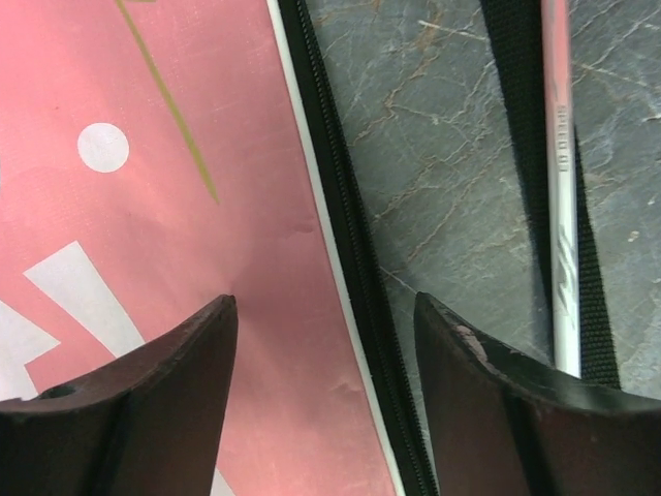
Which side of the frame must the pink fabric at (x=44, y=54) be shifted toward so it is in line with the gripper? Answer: right
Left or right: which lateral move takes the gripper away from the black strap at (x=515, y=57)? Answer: left
